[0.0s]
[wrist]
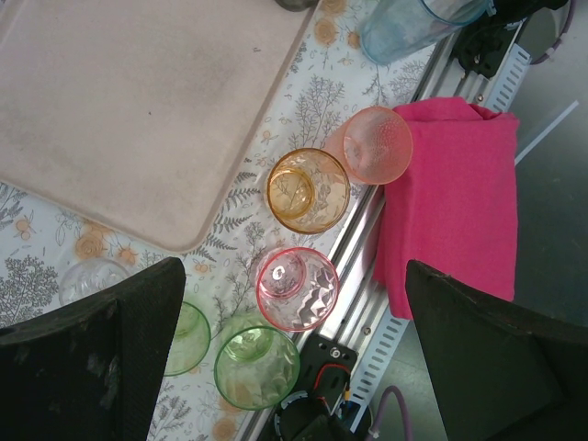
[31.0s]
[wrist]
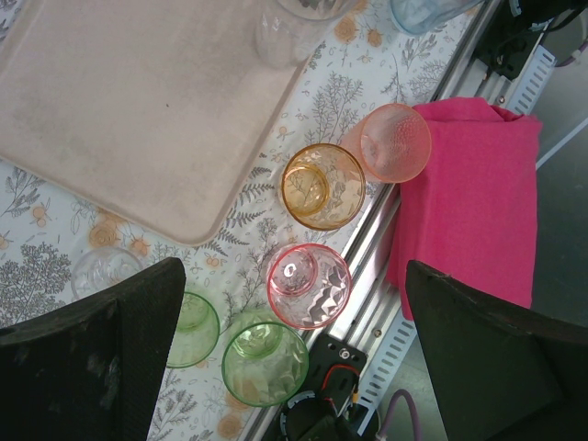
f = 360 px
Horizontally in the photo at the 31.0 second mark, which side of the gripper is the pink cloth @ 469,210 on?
right
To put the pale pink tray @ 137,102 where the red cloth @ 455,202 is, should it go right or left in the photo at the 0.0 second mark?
right
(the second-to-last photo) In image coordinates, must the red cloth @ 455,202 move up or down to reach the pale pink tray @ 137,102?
up
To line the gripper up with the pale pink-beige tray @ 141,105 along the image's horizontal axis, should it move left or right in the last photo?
left
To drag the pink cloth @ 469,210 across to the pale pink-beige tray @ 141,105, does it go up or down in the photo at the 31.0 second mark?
up
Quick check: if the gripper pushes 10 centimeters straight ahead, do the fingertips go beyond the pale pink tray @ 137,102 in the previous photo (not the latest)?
no
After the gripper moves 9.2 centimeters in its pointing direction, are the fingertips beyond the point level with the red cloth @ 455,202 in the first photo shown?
no
